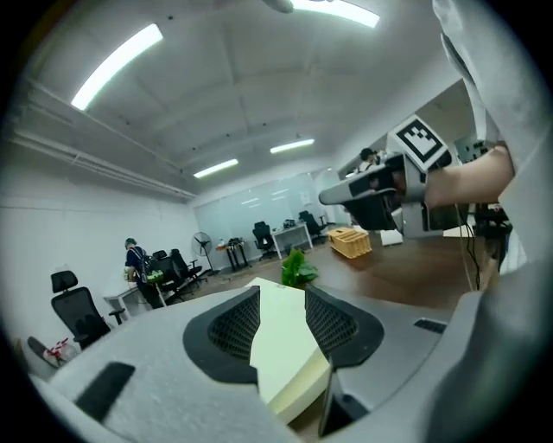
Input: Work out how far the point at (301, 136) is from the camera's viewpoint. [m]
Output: The estimated depth of the point at (301, 136) from the camera is 4.08 metres.
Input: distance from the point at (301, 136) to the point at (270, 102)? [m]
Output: The point at (270, 102) lies at a distance from the point at (301, 136) of about 1.87 metres.
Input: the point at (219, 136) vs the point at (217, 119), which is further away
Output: In terms of distance to the camera, between the point at (219, 136) and the point at (217, 119) the larger belongs to the point at (219, 136).
